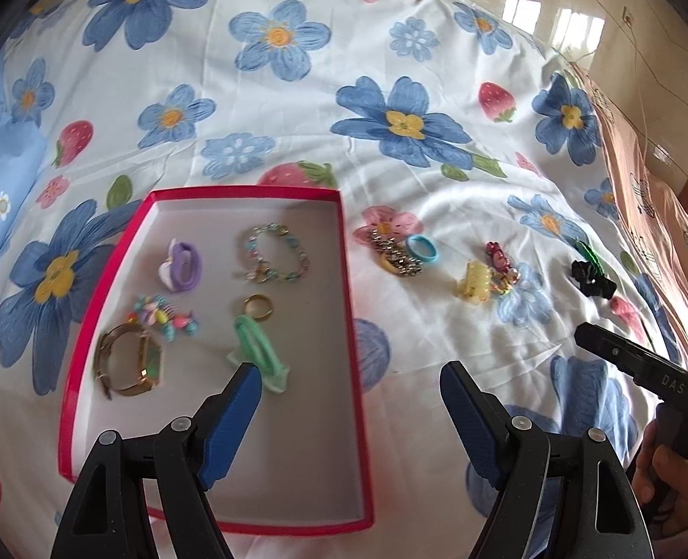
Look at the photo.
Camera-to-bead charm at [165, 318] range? 18.5 cm.
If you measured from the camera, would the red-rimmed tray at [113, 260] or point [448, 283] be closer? The red-rimmed tray at [113, 260].
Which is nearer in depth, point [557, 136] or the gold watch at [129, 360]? The gold watch at [129, 360].
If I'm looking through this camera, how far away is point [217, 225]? 26.5 cm.
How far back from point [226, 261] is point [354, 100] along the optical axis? 22.5 cm.
